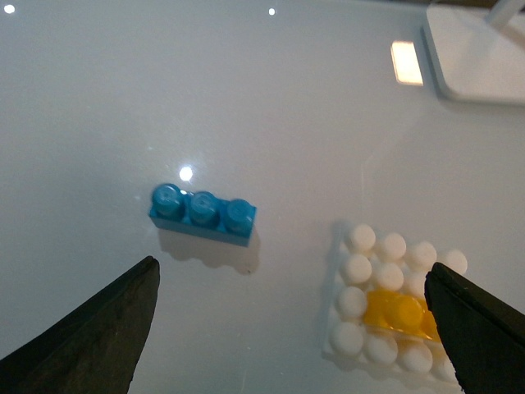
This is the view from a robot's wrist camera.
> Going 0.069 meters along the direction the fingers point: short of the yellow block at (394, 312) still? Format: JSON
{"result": true}
